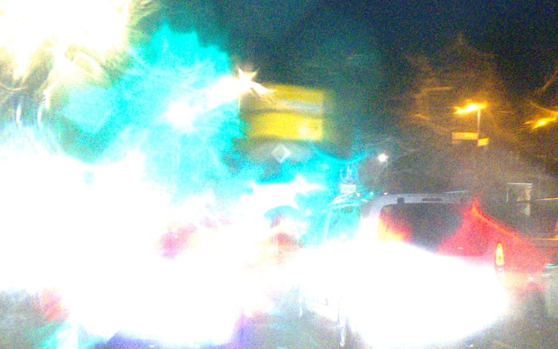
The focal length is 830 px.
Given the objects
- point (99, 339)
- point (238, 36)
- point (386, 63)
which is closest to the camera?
point (99, 339)

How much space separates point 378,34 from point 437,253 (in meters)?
24.4

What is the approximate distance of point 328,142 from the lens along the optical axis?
33.2 metres

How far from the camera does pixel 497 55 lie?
104 ft

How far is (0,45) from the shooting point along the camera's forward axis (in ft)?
20.3

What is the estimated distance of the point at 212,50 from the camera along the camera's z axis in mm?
32668

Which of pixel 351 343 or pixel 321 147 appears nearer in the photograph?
pixel 351 343

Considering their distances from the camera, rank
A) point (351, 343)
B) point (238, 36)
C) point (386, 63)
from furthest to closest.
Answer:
point (238, 36) → point (386, 63) → point (351, 343)

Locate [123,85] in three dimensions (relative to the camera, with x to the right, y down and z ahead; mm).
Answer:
(-13964, -7641, 73889)

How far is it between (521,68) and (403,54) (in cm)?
562

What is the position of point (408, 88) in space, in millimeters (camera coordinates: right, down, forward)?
(4386, -2774, 28939)

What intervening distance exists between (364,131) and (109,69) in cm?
4803

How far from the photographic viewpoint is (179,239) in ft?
25.8

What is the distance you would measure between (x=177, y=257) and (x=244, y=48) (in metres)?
25.4

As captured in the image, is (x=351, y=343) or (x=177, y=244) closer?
(x=177, y=244)

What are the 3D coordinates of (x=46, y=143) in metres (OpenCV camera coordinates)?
(-13.46, -1.76, 47.09)

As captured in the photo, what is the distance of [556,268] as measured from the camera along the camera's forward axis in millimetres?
9138

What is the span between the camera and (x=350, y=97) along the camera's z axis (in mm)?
33188

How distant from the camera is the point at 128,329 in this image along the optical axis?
7.72m

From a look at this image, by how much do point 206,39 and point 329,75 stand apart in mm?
5001

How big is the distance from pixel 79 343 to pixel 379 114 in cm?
2243

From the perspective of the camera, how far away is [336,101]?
29205 millimetres

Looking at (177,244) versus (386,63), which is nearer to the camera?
(177,244)
